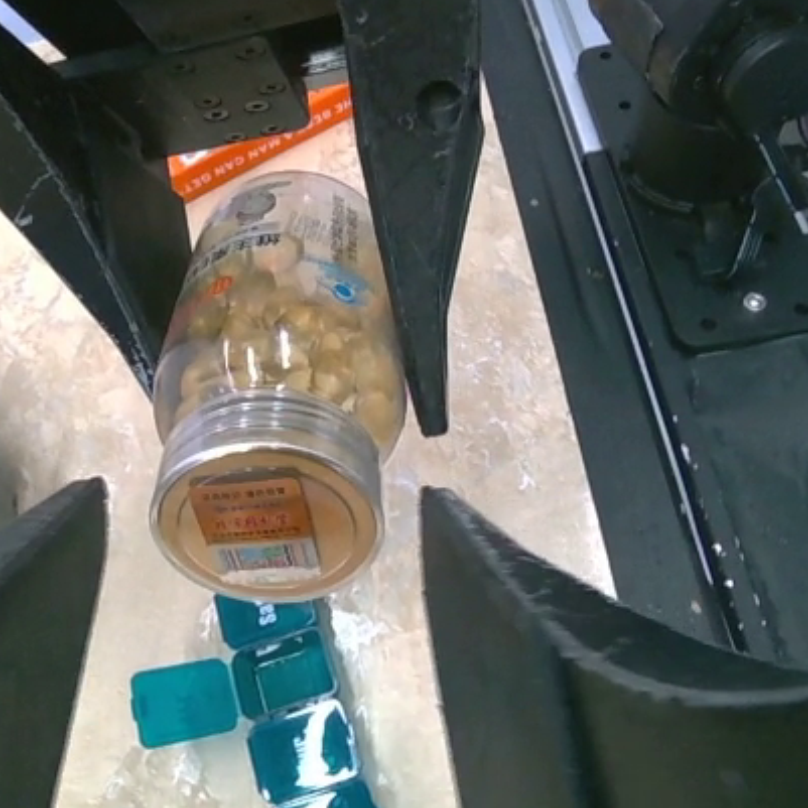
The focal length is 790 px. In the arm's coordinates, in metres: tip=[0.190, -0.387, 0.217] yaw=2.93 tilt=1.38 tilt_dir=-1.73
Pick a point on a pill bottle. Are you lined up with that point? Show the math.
Pill bottle: pixel (281, 401)
Spot straight below the gripper: (402, 682)
Gap right in the image ≈ 0.009 m (as if seen from straight overhead; perspective puts the point's pixel left of the landing spot)
Gap up in the image ≈ 0.009 m
Image right, in the arm's axes = (cos(yaw), sin(yaw)) = (cos(2.93), sin(2.93)) = (-0.978, 0.210)
Image up, in the arm's axes = (-sin(yaw), cos(yaw)) = (-0.210, -0.978)
Move = gap right * image right + gap up * image up = 0.009 * (-0.978, 0.210) + 0.009 * (-0.210, -0.978) = (-0.011, -0.007) m
Target = tip + move = (0.190, -0.387) + (-0.011, -0.007) = (0.179, -0.394) m
Length of the move = sqrt((-0.011)^2 + (-0.007)^2) = 0.013 m
Lined up (within 0.02 m)? 0.013 < 0.02, so yes
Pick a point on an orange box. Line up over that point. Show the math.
Orange box: pixel (200, 170)
Spot straight below the gripper: (402, 682)
Gap right in the image ≈ -0.094 m
Gap up in the image ≈ 0.277 m
Image right, in the arm's axes = (cos(yaw), sin(yaw)) = (cos(2.93), sin(2.93)) = (-0.978, 0.210)
Image up, in the arm's axes = (-sin(yaw), cos(yaw)) = (-0.210, -0.978)
Move = gap right * image right + gap up * image up = -0.094 * (-0.978, 0.210) + 0.277 * (-0.210, -0.978) = (0.034, -0.291) m
Target = tip + move = (0.190, -0.387) + (0.034, -0.291) = (0.224, -0.678) m
Length of the move = sqrt(0.034^2 + (-0.291)^2) = 0.293 m
Lined up before moving (within 0.02 m)? 0.293 >= 0.02, so no
